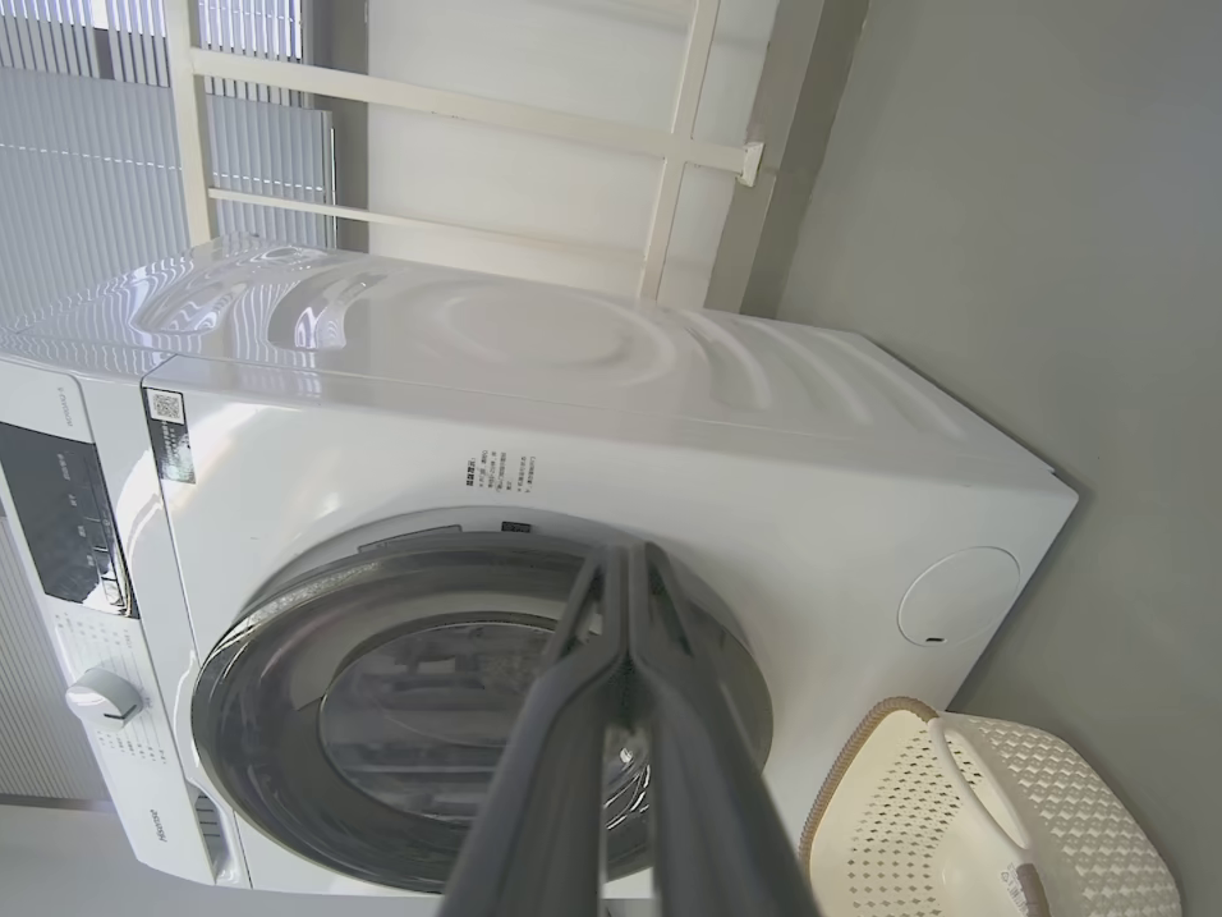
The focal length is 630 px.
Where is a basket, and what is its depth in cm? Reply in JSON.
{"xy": [900, 848], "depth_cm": 57.9}
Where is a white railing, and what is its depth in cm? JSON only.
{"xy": [196, 62], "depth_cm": 79.2}
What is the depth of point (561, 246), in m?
0.978
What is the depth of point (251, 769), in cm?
47.2
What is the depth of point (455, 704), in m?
0.545
